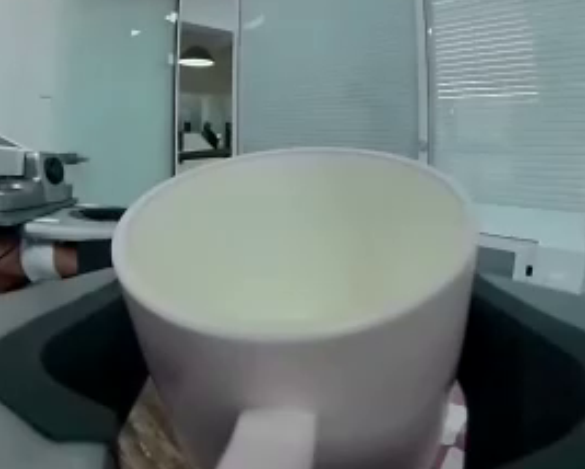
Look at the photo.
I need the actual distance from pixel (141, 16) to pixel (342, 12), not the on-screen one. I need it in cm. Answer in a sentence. The direct distance between pixel (141, 16) and pixel (342, 12) works out to 190.9 centimetres.
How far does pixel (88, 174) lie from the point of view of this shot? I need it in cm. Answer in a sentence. Seen from the camera, pixel (88, 174) lies at a depth of 231.4 centimetres.
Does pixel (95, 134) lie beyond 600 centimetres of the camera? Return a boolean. False
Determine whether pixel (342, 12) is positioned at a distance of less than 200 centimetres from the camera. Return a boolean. True
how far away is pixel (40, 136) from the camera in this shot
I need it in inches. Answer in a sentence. In this image, the depth of pixel (40, 136) is roughly 79.0 inches.
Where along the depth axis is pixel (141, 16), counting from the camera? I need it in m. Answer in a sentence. The distance between the lens and pixel (141, 16) is 2.123 metres.
